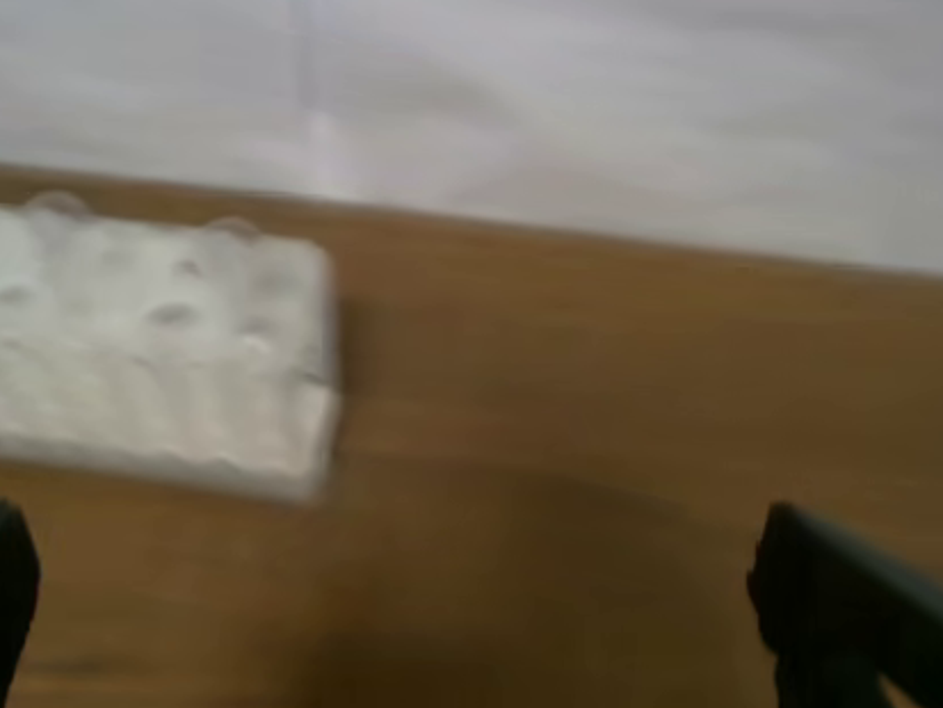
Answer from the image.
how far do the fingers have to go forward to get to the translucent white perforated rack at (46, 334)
about 13.4 cm
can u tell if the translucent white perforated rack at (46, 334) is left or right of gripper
left
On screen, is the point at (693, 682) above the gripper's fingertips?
no
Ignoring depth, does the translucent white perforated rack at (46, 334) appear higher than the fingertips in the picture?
yes
